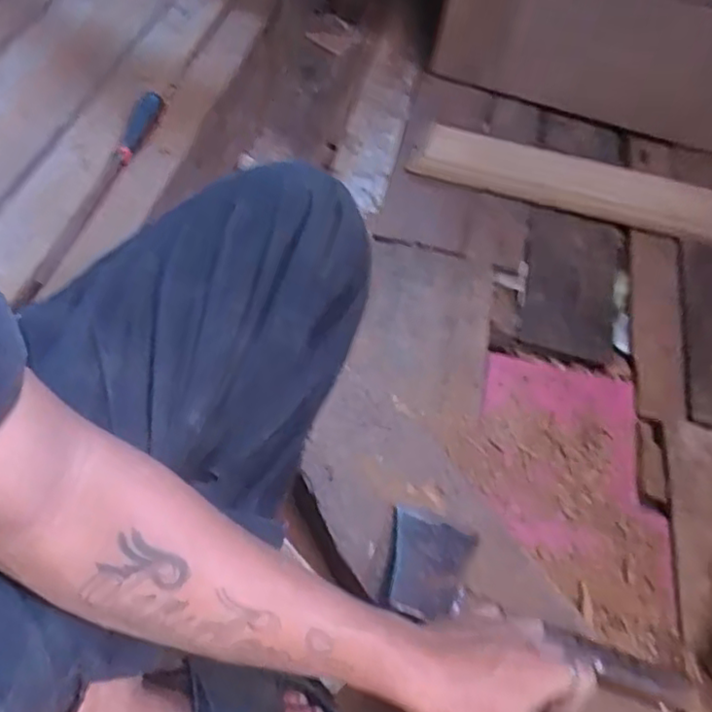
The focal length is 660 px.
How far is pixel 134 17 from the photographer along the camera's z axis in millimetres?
1001

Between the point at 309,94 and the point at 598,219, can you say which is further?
the point at 309,94

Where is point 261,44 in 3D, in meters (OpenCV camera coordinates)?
(-0.162, -0.533, 1.133)

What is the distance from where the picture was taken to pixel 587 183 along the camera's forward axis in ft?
3.194

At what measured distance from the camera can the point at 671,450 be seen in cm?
76.9

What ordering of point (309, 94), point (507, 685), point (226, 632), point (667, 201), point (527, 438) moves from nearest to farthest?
point (226, 632) < point (507, 685) < point (527, 438) < point (667, 201) < point (309, 94)

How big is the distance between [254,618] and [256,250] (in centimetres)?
22.2

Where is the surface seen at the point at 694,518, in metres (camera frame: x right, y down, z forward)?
(0.368, 0.177, 0.720)

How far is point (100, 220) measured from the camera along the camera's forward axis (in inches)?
29.41

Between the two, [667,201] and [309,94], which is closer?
[667,201]

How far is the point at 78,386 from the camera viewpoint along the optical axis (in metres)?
0.414

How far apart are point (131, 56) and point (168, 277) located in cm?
64.4

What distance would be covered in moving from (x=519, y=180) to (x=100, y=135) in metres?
0.575

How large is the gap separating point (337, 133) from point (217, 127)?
210 mm

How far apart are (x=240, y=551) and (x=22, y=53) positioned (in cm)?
89.8

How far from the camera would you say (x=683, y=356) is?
883 millimetres

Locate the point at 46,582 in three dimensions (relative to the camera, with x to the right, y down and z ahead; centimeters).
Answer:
(-15.7, 11.5, 33.7)

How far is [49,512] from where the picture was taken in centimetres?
31.9

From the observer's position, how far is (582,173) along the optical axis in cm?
98.1

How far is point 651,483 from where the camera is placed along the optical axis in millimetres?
739

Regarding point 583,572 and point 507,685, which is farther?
point 583,572

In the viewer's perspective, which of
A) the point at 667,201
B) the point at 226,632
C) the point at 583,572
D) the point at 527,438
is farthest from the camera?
the point at 667,201

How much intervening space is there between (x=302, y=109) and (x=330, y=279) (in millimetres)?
812
